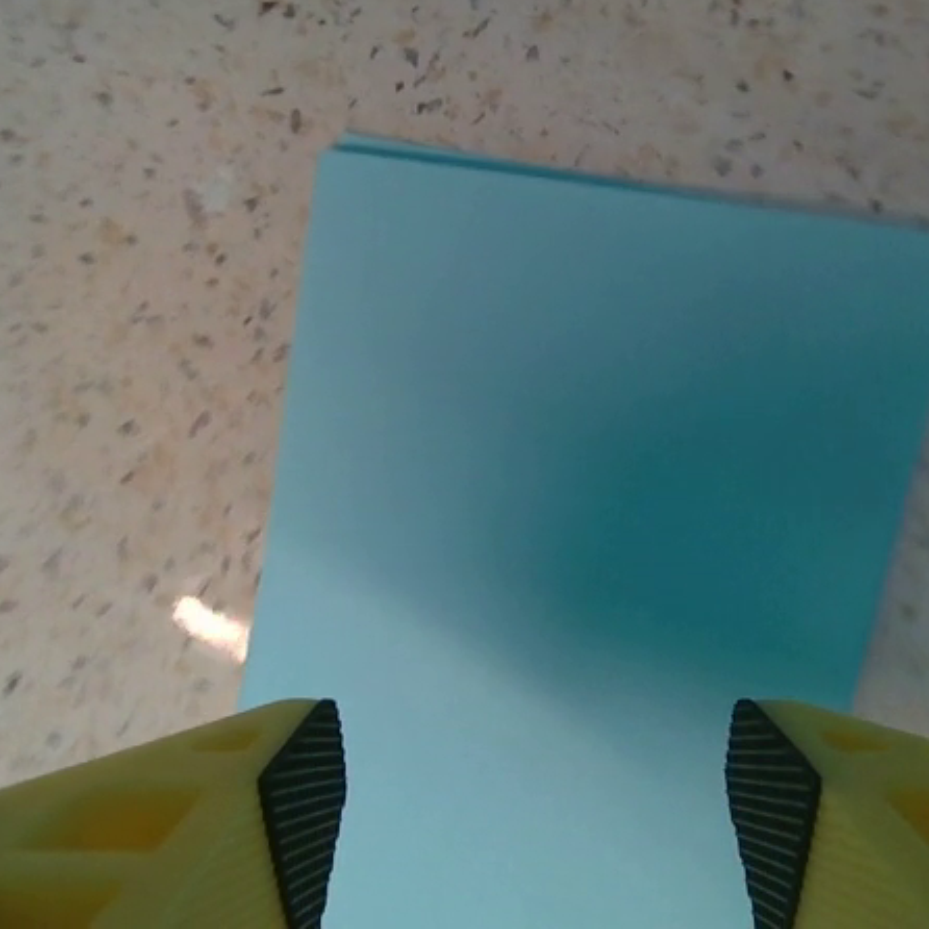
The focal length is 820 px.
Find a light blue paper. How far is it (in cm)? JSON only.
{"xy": [607, 419], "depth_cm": 12.4}
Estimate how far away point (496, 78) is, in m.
0.124
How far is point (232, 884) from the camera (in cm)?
6.3
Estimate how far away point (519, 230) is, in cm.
12.5
